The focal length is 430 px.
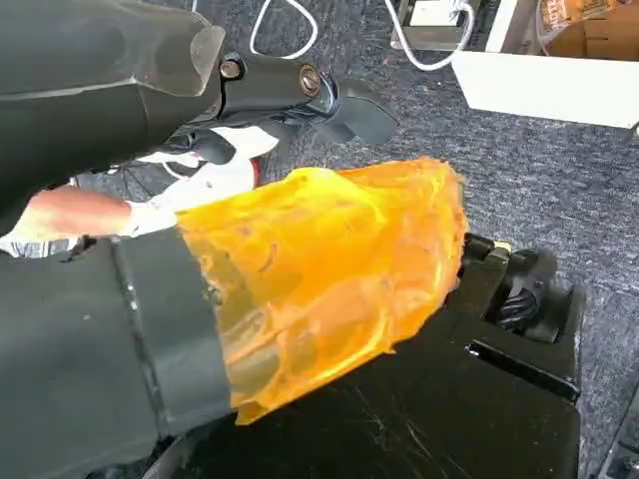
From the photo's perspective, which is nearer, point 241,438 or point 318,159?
point 241,438

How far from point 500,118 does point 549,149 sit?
0.237ft

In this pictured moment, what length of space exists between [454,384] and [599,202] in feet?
1.570

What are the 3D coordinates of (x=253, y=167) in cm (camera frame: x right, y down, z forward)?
(-11.6, -12.5, 73.4)

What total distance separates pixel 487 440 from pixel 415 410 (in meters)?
0.021

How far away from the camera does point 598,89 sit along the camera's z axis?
17.77 inches

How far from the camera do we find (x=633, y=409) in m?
0.490

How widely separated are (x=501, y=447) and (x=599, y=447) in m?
0.495

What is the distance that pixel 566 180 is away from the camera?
1.761 ft

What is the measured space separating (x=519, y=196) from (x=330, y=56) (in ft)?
1.193

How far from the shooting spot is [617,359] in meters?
0.505

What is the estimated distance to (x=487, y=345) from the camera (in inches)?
6.45

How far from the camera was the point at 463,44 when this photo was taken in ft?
1.893

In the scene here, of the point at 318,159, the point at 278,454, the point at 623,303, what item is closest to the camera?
the point at 278,454

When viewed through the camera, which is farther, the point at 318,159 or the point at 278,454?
the point at 318,159

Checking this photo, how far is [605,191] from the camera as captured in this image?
1.703 ft

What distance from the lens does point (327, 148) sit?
0.689 m

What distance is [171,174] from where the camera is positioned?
2.699ft

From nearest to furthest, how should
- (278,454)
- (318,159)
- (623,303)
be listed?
(278,454) < (623,303) < (318,159)

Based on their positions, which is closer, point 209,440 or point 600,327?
point 209,440

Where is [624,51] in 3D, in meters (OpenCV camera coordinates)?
(0.337, -0.209, 0.497)

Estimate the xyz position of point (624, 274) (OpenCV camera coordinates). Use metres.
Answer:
(0.344, 0.040, 0.506)
